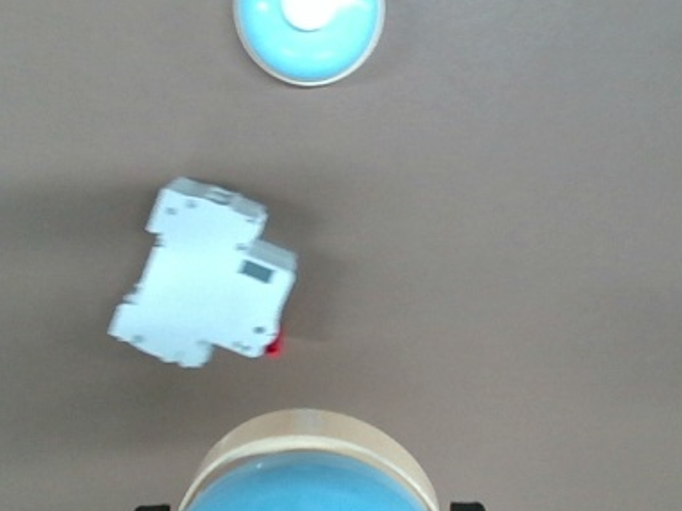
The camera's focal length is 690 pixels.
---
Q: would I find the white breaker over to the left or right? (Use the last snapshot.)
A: Left.
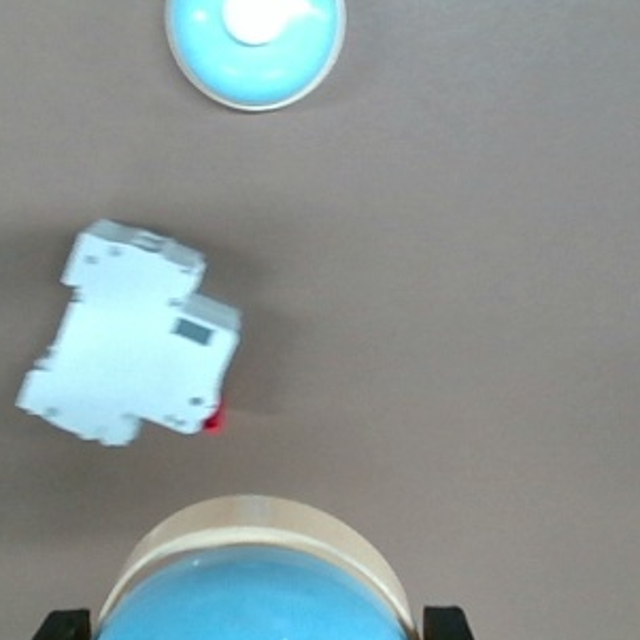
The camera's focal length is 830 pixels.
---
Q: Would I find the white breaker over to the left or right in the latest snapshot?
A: Left.
